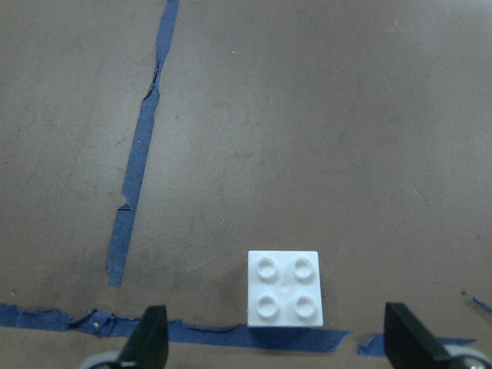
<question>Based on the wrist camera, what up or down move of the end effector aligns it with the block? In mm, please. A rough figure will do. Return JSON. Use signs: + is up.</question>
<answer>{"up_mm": 14}</answer>
